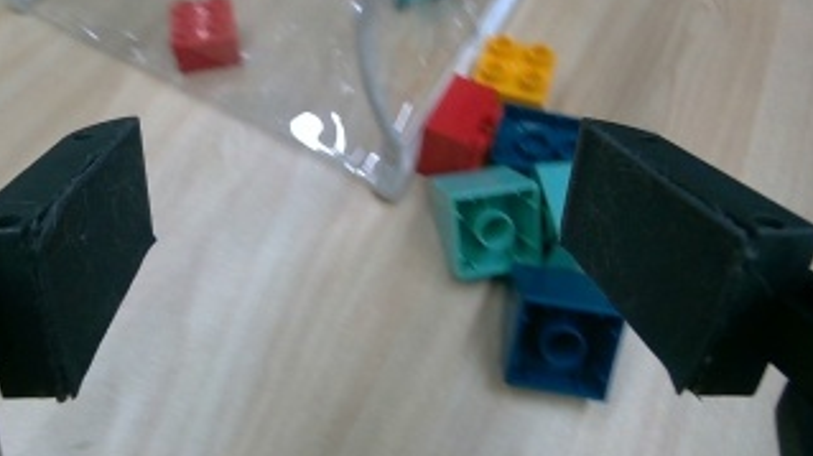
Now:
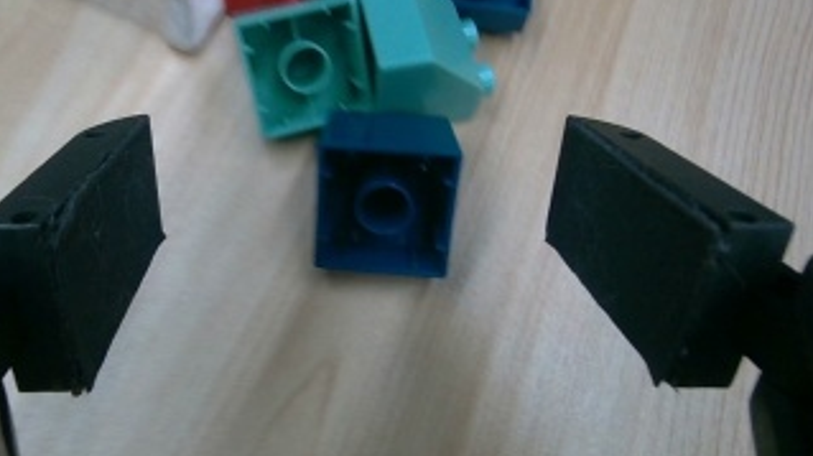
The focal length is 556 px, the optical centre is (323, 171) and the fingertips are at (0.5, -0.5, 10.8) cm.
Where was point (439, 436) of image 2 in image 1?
out of view
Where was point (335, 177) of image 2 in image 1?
[530, 321]
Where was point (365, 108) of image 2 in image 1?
[534, 262]
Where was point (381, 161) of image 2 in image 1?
[563, 313]
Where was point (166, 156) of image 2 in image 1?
[378, 282]
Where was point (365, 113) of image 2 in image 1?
[536, 266]
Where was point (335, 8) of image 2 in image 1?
[523, 192]
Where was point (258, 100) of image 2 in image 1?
[458, 249]
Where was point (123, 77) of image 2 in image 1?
[339, 215]
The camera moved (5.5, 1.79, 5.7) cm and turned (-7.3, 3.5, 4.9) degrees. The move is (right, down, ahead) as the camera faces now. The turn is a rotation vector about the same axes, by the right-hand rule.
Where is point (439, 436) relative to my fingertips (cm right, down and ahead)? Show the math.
Match in image 1: out of view, so can't triangulate
Depth ≈ 12.4 cm
Right of the camera = (x - centre x) × depth / focal length = (439 - 323) × 12.4 / 556 = 2.6 cm
Down from the camera = (y - centre y) × depth / focal length = (436 - 171) × 12.4 / 556 = 5.9 cm
Offset = (right, down, depth) - fingertips = (2.6, 5.9, 12.4) - (0.5, -0.5, 10.8) = (2.1, 6.4, 1.6) cm
Would the fingertips close on that exact spot? no
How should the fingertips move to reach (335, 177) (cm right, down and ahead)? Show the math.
Match in image 1: (530, 321)
Lens distortion: small
Corrected for the turn = (530, 321) rotated by (7.3, -3.5, -4.9) degrees = (496, 229)
Parallax in x = 496 - 335 = 161 px
Pixels from centre = 496 - 323 = 173 px
Depth = (focal length × move right - pixels from centre × move ahead) / parallax = (556 × 5.5 - 173 × 5.7) / 161 = (3058 - 986.1) / 161 = 2071.9 / 161 = 12.9 cm
Right of the camera = (x - centre x) × depth / focal length = (335 - 323) × 12.9 / 556 = 0.3 cm
Down from the camera = (y - centre y) × depth / focal length = (177 - 171) × 12.9 / 556 = 0.1 cm
Offset = (right, down, depth) - fingertips = (0.3, 0.1, 12.9) - (0.5, -0.5, 10.8) = (-0.2, 0.6, 2.1) cm
Would the fingertips close on that exact spot? no
